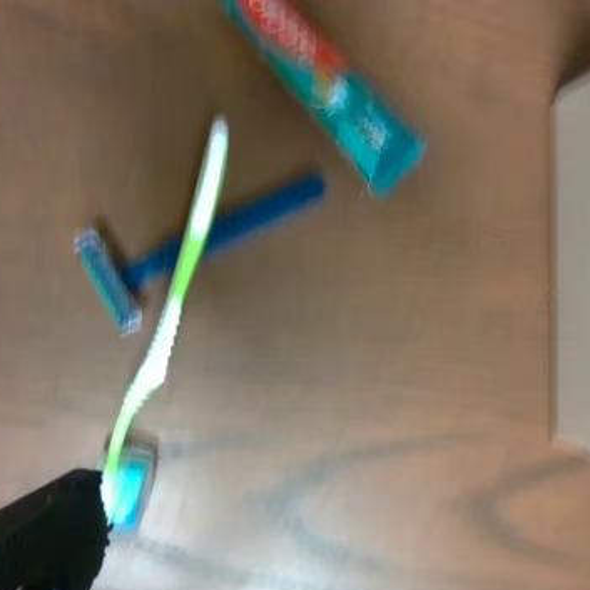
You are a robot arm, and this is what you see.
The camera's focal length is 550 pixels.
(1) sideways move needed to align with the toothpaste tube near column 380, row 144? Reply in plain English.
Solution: The left/right gap between the gripper fingers and the toothpaste tube near column 380, row 144 measures 1.4 cm right.
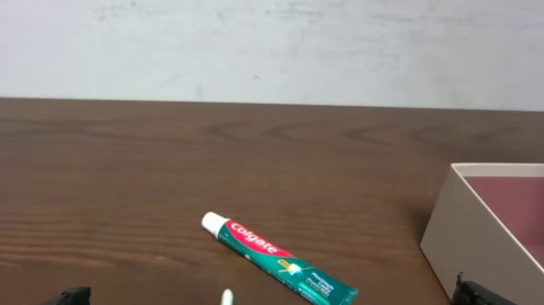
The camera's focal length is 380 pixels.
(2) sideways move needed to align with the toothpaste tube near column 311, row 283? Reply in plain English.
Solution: The left/right gap between the gripper fingers and the toothpaste tube near column 311, row 283 measures 3.7 cm right.
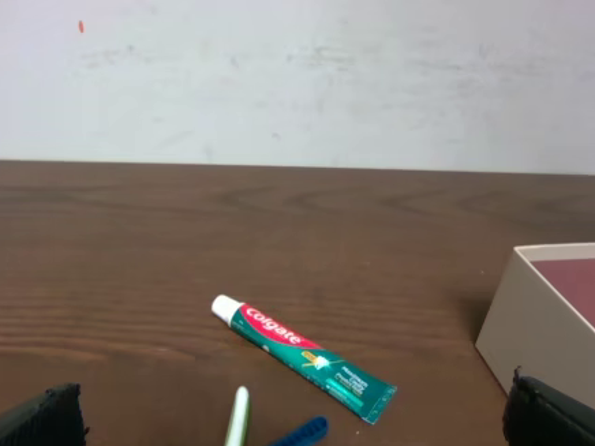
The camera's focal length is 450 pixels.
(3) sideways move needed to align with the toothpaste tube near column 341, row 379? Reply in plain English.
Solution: The left/right gap between the gripper fingers and the toothpaste tube near column 341, row 379 measures 3.7 cm right.
